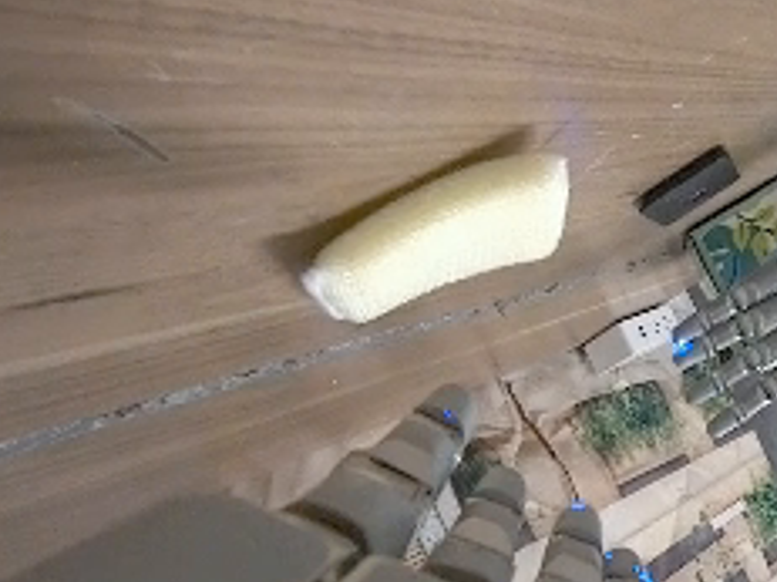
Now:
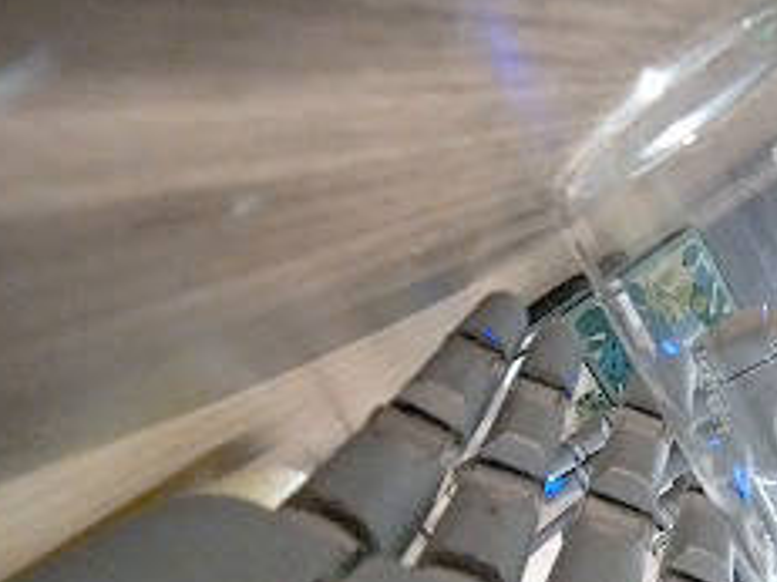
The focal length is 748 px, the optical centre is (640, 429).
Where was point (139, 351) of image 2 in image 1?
out of view
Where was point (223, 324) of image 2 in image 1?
out of view
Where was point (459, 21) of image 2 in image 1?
out of view
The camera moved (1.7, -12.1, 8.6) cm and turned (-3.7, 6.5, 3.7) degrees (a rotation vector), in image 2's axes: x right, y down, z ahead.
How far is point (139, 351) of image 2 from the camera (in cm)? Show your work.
In image 1: out of view, so can't triangulate
Depth by eye ~ 8.6 cm
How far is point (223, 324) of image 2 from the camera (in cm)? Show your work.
In image 1: out of view, so can't triangulate
Depth by eye ~ 9.7 cm
